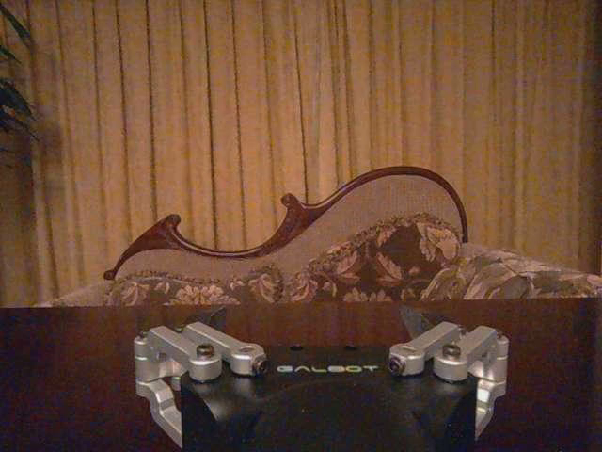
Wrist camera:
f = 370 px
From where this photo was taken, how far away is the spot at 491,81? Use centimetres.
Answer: Around 212.5 centimetres
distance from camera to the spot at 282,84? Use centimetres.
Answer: Around 214.7 centimetres
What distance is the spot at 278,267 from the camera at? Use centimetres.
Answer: Around 163.1 centimetres
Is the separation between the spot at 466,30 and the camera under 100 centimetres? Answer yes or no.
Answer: No
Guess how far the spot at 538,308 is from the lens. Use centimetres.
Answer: Around 49.0 centimetres
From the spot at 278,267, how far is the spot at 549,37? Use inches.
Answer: Around 80.4 inches
